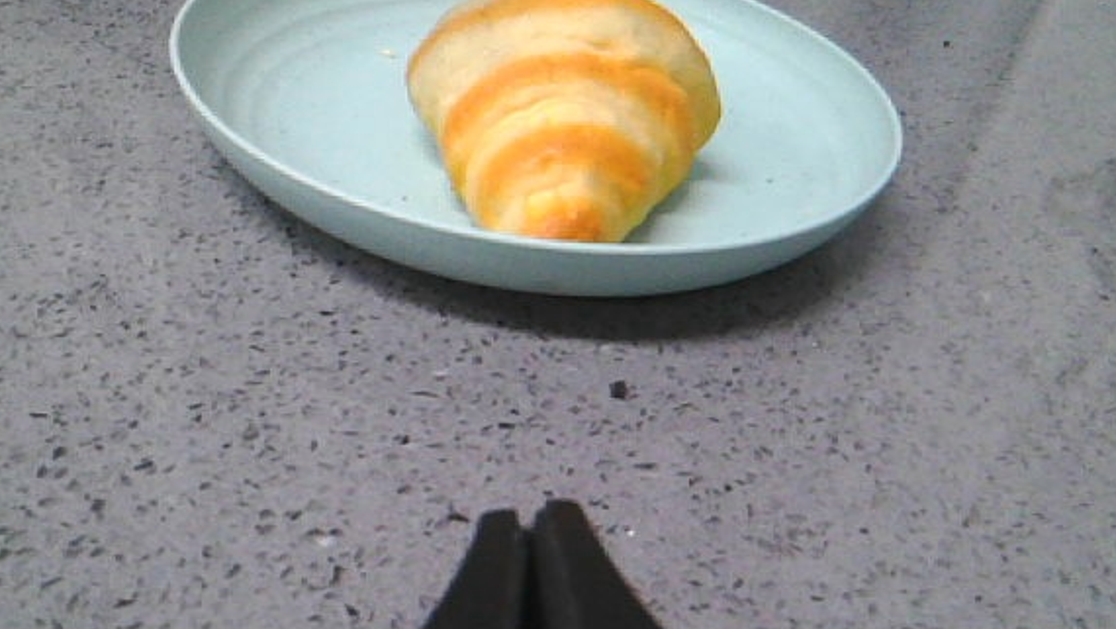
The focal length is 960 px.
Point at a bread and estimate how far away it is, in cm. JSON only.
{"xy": [560, 102], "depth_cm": 23.0}
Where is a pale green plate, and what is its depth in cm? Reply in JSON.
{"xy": [298, 85], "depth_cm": 29.3}
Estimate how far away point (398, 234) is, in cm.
20.7
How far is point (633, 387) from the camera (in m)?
0.211
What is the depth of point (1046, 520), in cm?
19.6
